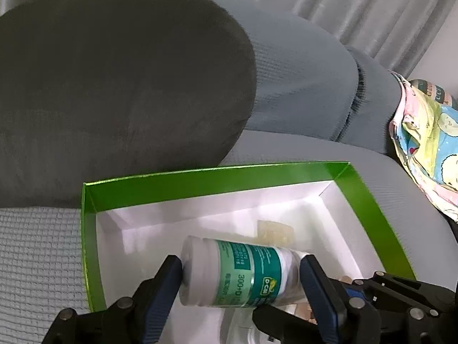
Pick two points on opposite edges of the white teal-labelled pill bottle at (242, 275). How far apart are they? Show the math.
Actual span ~ 3.2 cm
Opposite edges: (242, 307), (244, 243)
Span in pixels = sqrt((244 - 242)**2 + (307 - 243)**2) = 64 px
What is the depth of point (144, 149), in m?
0.139
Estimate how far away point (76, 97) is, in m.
0.109
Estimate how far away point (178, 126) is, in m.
0.142
